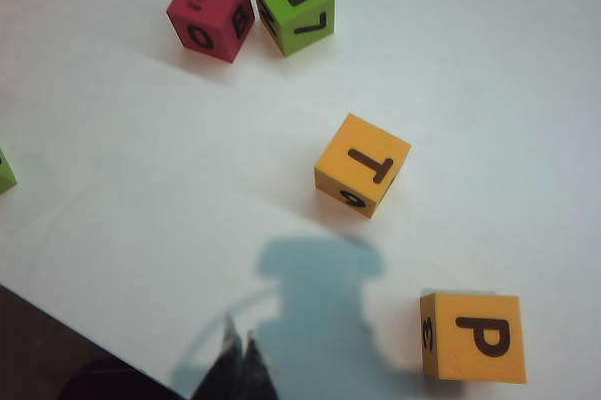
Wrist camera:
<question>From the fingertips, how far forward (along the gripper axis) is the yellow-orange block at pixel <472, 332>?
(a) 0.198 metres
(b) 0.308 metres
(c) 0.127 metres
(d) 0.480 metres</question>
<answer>c</answer>
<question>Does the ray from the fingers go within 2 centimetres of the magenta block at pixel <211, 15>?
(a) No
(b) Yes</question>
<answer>a</answer>
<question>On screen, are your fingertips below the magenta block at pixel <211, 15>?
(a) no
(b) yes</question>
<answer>b</answer>
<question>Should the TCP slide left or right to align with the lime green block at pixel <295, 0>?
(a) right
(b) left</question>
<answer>a</answer>
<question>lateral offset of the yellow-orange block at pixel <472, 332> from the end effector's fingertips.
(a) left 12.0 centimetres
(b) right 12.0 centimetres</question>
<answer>b</answer>
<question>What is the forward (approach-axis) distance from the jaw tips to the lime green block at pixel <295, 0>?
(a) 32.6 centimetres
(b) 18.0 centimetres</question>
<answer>a</answer>
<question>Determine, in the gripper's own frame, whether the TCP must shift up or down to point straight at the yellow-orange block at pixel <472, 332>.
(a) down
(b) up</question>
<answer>a</answer>
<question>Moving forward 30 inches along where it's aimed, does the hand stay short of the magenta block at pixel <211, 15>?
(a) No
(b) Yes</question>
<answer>a</answer>
